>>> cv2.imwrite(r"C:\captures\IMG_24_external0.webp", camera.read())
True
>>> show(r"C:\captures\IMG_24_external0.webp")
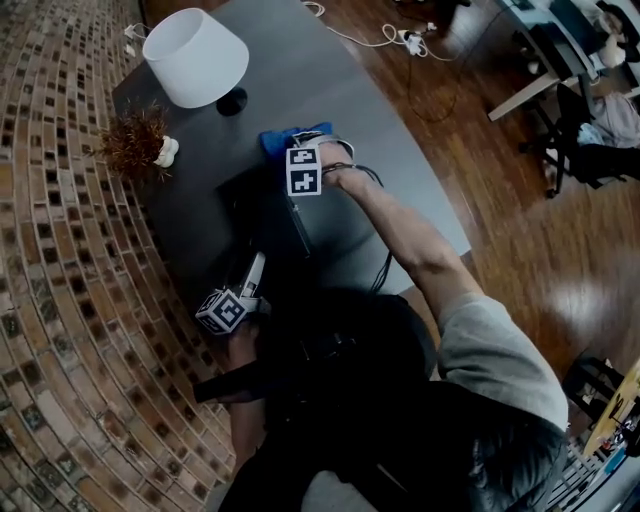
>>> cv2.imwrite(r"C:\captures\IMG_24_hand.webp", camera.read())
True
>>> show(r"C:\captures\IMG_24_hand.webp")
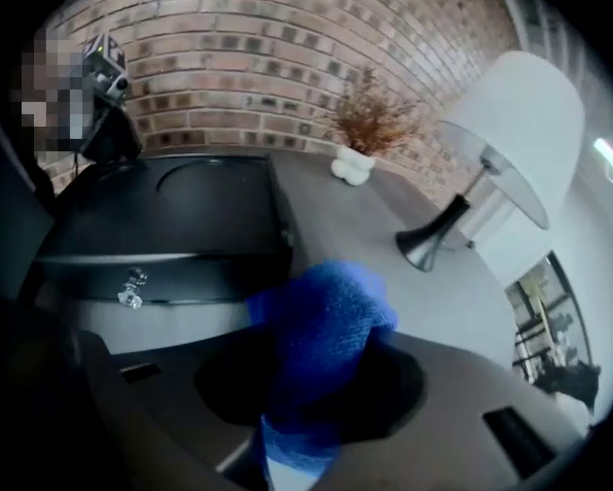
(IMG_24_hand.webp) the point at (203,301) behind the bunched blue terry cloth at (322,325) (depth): 5.1 cm
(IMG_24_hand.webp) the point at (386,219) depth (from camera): 31.7 cm
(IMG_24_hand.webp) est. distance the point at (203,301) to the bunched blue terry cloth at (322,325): 11.8 cm
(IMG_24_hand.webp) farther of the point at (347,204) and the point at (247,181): The point at (347,204)
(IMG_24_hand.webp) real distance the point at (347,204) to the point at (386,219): 9.6 cm
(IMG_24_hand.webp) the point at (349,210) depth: 29.5 cm
